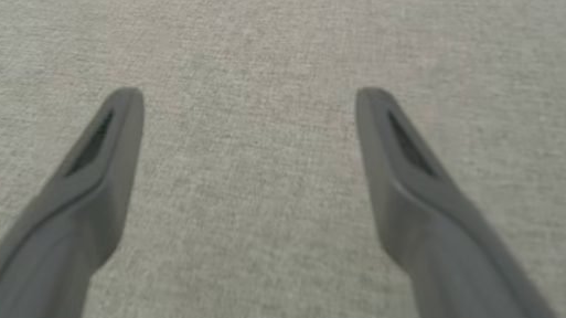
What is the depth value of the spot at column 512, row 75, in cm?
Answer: 19.8
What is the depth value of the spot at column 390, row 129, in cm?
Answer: 9.4
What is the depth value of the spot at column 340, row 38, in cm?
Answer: 21.9
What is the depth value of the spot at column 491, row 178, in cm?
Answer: 16.7
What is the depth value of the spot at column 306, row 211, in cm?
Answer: 16.2
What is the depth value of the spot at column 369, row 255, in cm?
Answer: 15.3
